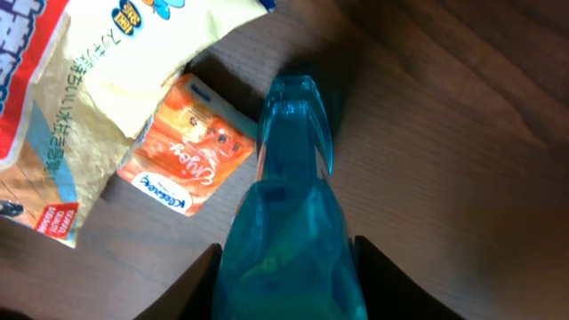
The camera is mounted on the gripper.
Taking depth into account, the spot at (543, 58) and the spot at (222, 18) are 170 millimetres apart.
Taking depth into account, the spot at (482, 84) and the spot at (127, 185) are 241 millimetres apart.
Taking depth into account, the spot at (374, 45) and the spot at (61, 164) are 180 millimetres apart.
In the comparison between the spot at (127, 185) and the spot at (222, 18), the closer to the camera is the spot at (222, 18).
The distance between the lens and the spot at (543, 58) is 154 millimetres.
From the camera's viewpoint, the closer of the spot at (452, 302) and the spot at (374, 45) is the spot at (374, 45).
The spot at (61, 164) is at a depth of 154 millimetres.
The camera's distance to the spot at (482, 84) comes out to 163 millimetres.
